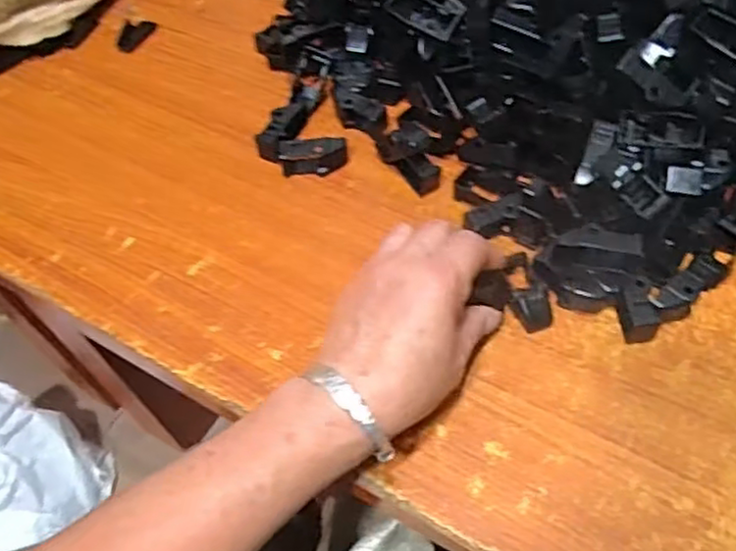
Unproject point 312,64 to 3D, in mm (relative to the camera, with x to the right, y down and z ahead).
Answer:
(-43, -166, 544)

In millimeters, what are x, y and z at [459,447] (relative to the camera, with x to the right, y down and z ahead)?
(51, 97, 381)

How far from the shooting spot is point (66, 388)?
1.146 metres

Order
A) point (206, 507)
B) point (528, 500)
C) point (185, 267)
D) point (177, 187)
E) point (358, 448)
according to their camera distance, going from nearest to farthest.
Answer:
point (206, 507) → point (358, 448) → point (528, 500) → point (185, 267) → point (177, 187)

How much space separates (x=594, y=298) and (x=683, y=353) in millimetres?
61

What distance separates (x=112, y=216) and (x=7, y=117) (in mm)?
165

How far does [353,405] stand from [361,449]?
0.071 ft

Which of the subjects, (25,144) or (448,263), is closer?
(448,263)

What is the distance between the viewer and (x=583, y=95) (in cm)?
45.4

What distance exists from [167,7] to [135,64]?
0.076 meters

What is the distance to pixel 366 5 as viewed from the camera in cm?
56.5

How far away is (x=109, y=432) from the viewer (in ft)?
3.476

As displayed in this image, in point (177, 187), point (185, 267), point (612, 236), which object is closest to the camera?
point (612, 236)

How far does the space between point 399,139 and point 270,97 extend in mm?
152

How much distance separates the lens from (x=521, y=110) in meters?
0.469

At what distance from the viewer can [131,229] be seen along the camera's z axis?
1.644 feet

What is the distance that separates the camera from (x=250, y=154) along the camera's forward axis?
1.745 ft

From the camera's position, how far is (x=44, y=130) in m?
0.580

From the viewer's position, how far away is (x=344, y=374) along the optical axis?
337mm

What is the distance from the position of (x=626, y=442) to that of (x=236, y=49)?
1.485 feet

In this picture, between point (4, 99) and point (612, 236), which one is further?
point (4, 99)

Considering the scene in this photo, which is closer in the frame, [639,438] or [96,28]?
[639,438]

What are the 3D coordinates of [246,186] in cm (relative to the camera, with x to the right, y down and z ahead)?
(-8.9, -6.5, 51.0)
